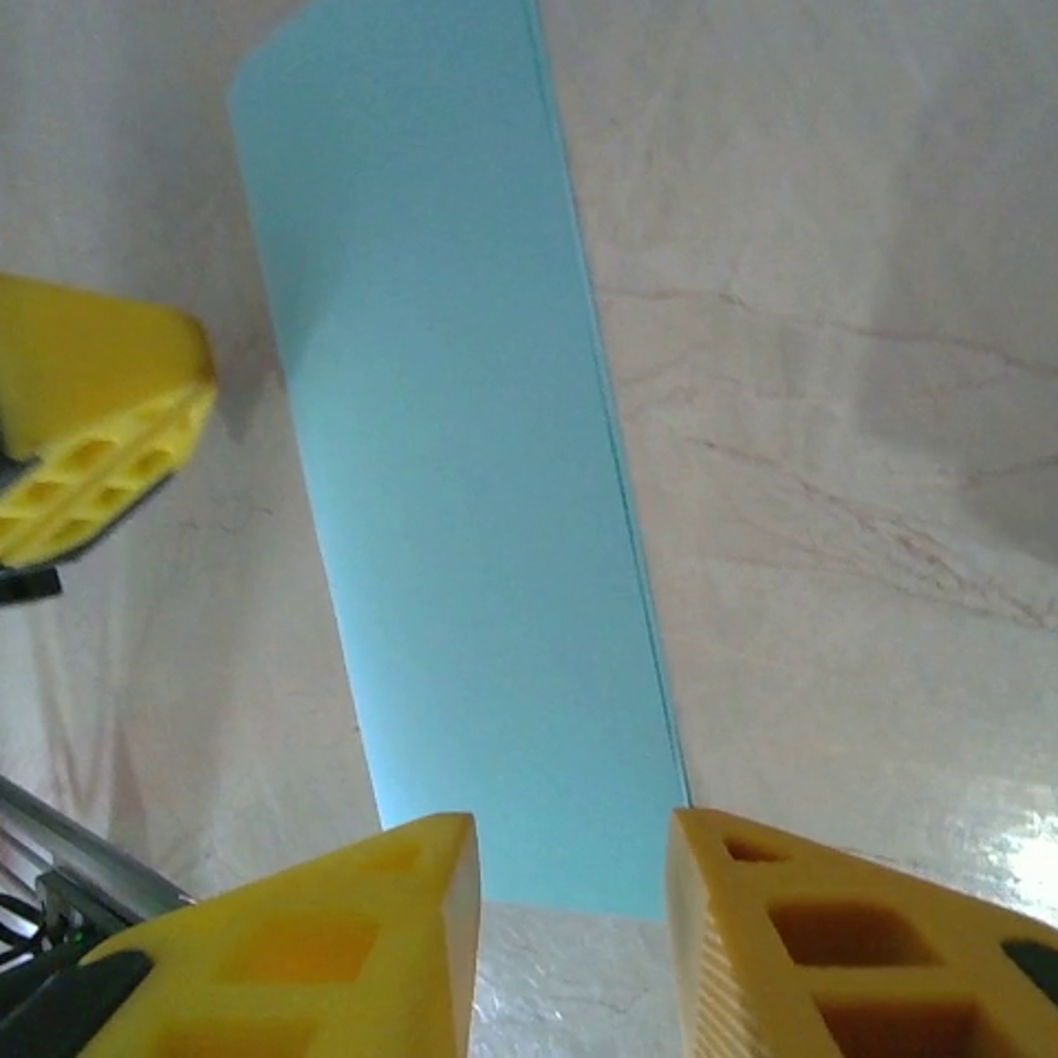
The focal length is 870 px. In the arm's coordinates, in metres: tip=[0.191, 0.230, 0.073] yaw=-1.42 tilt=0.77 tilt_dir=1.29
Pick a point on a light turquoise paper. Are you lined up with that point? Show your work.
Light turquoise paper: pixel (402, 159)
Where the gripper would land, going straight down: (831, 697)
Offset right in the picture ≈ -0.098 m
Offset up in the picture ≈ 0.099 m
Picture right, in the arm's axes = (cos(yaw), sin(yaw)) = (cos(-1.42), sin(-1.42)) = (0.150, -0.989)
Picture up, in the arm's axes = (-sin(yaw), cos(yaw)) = (0.989, 0.150)
Move = offset right × picture right + offset up × picture up = -0.098 × (0.150, -0.989) + 0.099 × (0.989, 0.150) = (0.083, 0.112) m
New position = tip + move = (0.191, 0.230) + (0.083, 0.112) = (0.274, 0.342) m
Length of the move = √(0.083² + 0.112²) = 0.139 m
Lined up (within 0.02 m)? 0.139 ≥ 0.02, so no
